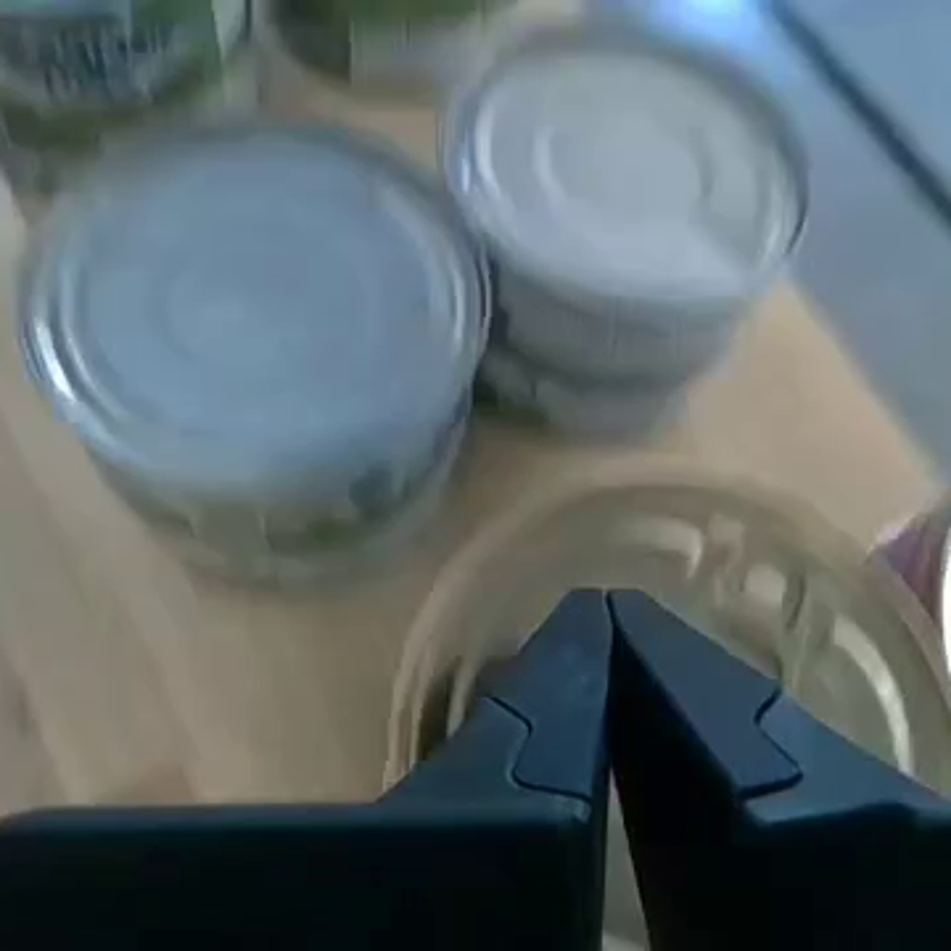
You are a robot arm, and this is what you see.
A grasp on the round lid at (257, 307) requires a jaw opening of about 0.086 m.
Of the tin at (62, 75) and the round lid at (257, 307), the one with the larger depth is the tin.
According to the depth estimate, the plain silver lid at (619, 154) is 0.194 m from the camera.
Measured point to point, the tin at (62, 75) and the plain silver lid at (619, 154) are 0.129 m apart.
